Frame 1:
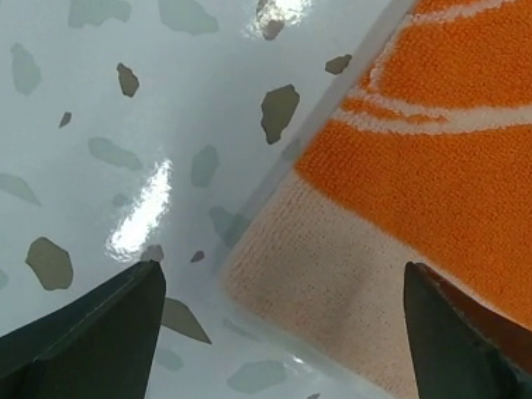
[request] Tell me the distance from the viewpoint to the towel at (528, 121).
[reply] 16.2 cm.
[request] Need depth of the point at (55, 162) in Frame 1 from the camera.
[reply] 18.0 cm.
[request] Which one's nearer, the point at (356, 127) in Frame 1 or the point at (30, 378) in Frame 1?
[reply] The point at (30, 378) in Frame 1.
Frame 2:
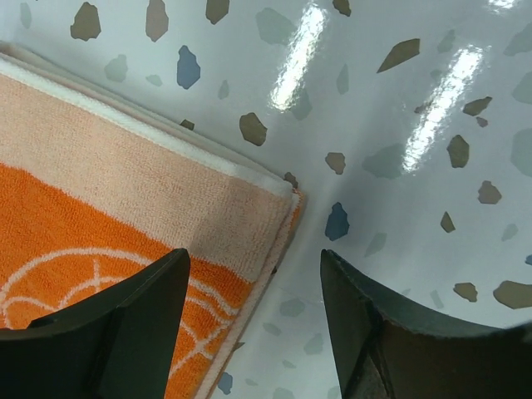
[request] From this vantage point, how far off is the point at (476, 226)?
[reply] 14.4 cm.
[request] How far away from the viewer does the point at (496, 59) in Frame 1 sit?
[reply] 15.9 cm.
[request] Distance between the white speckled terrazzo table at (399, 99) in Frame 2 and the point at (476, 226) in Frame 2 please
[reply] 6.6 cm.
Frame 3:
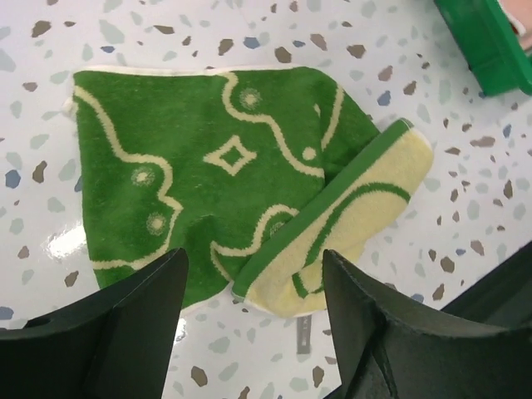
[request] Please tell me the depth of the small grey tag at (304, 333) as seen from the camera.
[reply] 31.4 cm.
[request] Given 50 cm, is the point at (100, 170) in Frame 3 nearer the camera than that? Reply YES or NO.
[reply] YES.
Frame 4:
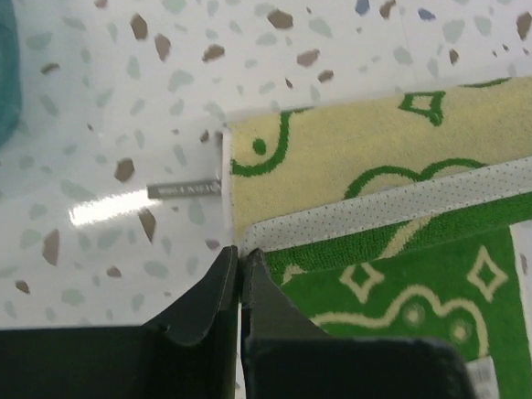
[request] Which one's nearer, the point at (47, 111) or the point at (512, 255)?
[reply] The point at (47, 111).
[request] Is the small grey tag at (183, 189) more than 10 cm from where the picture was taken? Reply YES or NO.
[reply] YES.
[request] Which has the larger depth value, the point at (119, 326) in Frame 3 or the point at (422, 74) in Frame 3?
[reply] The point at (422, 74) in Frame 3.
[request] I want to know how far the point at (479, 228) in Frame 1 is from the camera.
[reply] 17.4 cm.
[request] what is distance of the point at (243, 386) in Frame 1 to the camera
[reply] 19.8 cm.
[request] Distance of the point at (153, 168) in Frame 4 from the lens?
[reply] 27.7 cm.
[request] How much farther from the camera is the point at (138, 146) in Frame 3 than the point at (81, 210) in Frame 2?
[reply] 12.0 cm.
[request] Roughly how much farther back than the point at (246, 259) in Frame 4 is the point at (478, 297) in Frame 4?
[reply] 17.4 cm.
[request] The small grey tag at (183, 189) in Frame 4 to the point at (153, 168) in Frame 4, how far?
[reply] 2.8 cm.
